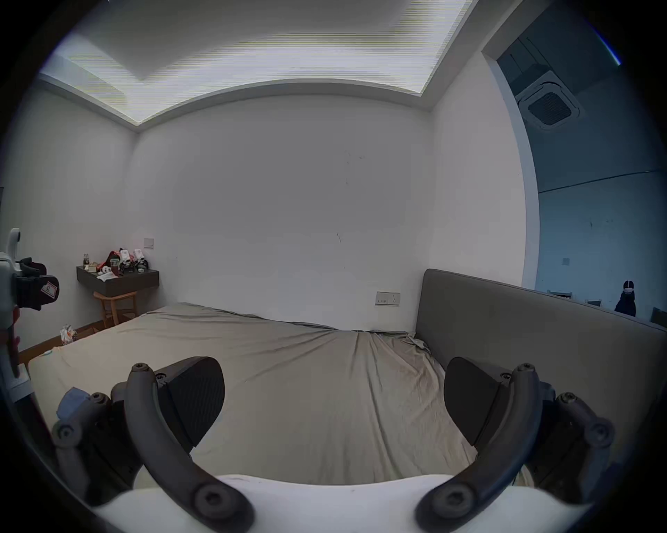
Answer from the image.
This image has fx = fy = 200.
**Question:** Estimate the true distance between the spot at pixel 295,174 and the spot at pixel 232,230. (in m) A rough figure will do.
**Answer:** Measured in 3D, the distance from the spot at pixel 295,174 to the spot at pixel 232,230 is 0.6 m.

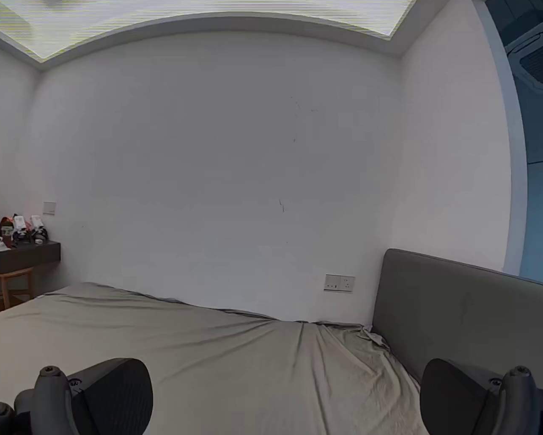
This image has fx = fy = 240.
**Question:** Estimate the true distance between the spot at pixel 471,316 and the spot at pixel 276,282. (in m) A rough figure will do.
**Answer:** Measured in 3D, the distance from the spot at pixel 471,316 to the spot at pixel 276,282 is 1.0 m.

